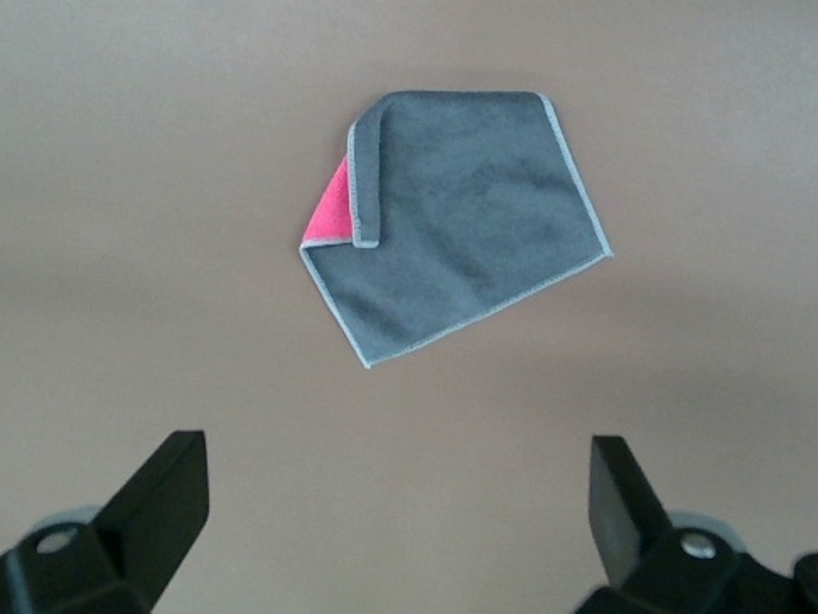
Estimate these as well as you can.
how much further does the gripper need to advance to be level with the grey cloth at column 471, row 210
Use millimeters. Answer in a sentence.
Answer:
The axial distance from the jaws to the grey cloth at column 471, row 210 is 397 millimeters.
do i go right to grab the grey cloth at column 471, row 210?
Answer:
Yes
